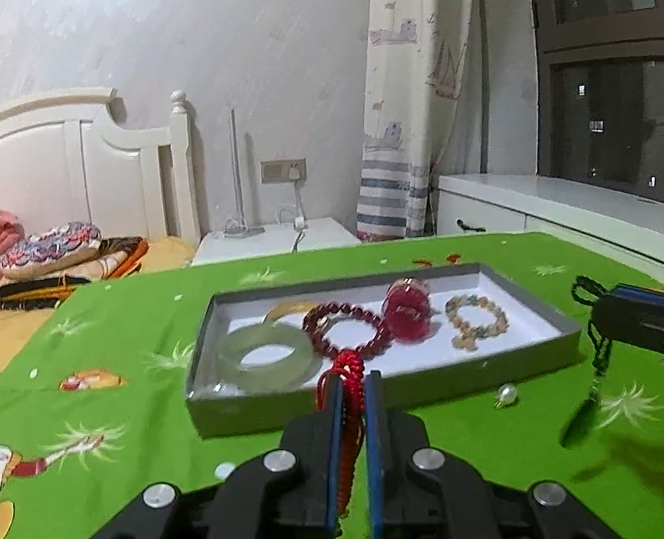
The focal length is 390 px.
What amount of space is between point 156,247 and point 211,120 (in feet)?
1.683

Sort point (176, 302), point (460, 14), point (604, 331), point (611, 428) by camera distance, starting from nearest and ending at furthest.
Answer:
point (604, 331) → point (611, 428) → point (176, 302) → point (460, 14)

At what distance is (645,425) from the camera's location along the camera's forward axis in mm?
185

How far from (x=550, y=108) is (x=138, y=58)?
1.478m

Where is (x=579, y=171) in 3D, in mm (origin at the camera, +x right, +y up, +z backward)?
(771, 321, -1022)

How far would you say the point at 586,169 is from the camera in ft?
3.261

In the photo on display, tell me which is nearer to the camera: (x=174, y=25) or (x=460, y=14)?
(x=460, y=14)

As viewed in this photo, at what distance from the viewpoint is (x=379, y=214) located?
4.062ft

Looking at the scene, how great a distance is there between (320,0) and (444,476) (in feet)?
5.410

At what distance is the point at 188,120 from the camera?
131.9cm

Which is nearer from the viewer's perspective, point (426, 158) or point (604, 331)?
point (604, 331)

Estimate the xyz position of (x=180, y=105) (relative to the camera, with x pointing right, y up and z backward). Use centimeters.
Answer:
(-56.1, 60.7, -127.0)

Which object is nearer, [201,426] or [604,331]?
[604,331]

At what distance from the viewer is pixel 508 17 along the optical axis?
961 mm

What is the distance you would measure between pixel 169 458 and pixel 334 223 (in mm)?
1253

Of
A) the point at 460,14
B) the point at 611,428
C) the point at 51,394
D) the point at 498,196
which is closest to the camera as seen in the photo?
the point at 611,428

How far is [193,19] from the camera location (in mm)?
1208

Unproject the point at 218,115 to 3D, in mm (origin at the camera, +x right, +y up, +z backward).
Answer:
(-429, 580, -1350)

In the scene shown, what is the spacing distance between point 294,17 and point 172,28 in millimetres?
474

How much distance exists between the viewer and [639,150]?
30.90 inches

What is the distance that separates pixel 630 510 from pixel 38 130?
179.8 cm

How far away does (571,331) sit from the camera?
10.48 inches

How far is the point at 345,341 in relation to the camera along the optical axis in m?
0.327
